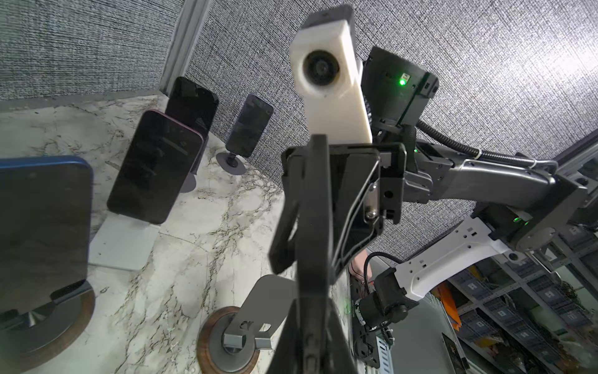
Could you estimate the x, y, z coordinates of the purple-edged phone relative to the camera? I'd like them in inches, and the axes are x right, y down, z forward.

(-8.1, -1.1, 11.1)

